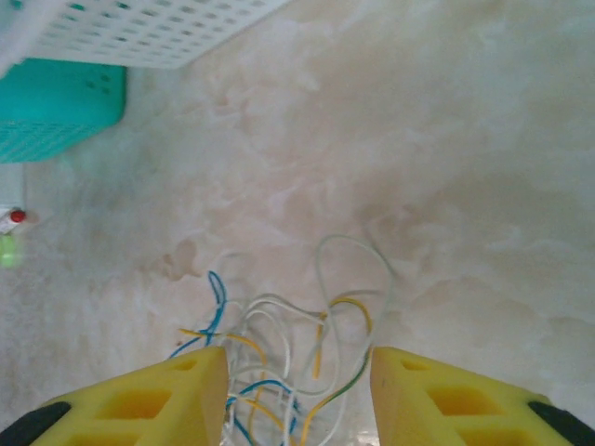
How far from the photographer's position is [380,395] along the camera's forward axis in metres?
0.09

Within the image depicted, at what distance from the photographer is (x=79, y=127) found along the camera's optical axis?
301 mm

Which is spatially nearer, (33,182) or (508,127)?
(508,127)

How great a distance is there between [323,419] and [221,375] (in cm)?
10.7

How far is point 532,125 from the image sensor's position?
12.4cm

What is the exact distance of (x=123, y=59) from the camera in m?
0.21

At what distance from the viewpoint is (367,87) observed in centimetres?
16.5

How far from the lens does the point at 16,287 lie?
19.32 inches

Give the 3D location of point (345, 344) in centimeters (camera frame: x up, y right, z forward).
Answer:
(-5.3, 2.2, 16.6)

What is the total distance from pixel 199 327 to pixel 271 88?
0.15 metres

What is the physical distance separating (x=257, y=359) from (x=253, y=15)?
18.6 centimetres

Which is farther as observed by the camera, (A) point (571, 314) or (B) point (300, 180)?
(B) point (300, 180)

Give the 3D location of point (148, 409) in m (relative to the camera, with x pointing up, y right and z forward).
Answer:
(-0.036, -0.030, 0.072)

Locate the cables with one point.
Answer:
(288, 339)

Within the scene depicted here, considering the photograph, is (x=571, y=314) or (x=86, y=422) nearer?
(x=86, y=422)

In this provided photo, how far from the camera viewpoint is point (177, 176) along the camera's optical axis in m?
0.26

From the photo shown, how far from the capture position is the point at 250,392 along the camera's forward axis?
203mm

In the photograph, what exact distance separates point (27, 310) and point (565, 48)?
0.57 m
